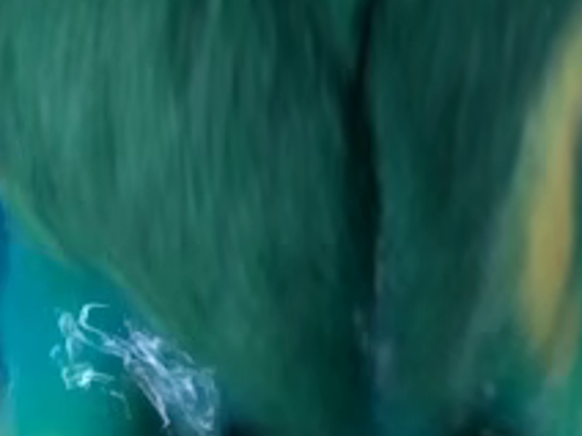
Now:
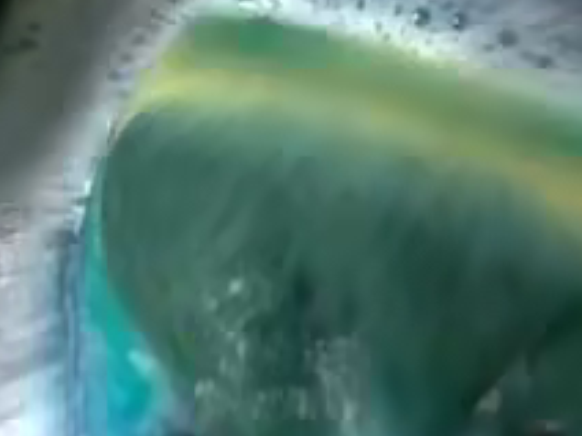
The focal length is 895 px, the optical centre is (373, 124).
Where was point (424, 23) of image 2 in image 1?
out of view
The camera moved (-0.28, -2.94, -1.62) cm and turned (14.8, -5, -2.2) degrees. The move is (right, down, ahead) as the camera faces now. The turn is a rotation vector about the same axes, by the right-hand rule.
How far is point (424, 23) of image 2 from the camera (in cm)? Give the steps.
Match in image 1: out of view, so can't triangulate
Depth ≈ 10.1 cm
